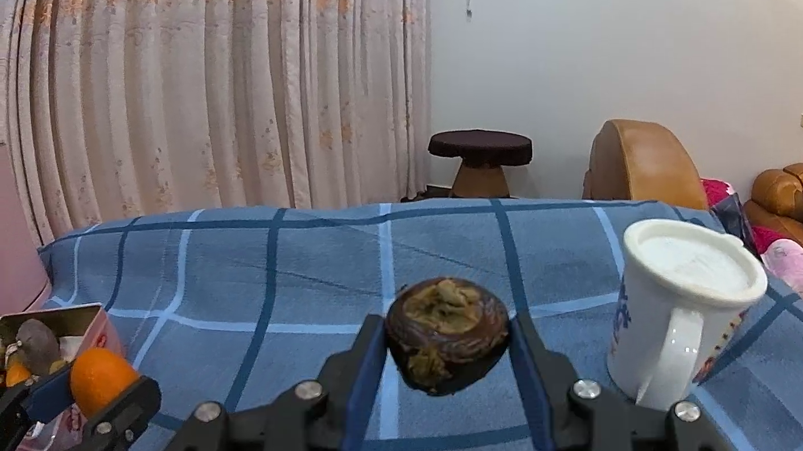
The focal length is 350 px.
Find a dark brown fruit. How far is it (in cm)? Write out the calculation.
Position in the image: (447, 328)
Edge pixels: (394, 358), (504, 305)
Span in pixels = √((504 − 394)² + (358 − 305)²) = 122 px
Actual span ≈ 4.1 cm
Depth = focal length × actual span ÷ span in pixels = 350 × 4.1 ÷ 122 = 11.8 cm
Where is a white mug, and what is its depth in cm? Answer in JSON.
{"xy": [690, 284], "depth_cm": 13.9}
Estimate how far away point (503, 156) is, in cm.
192.6
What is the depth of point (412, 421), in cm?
18.1
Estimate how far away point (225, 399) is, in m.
0.178
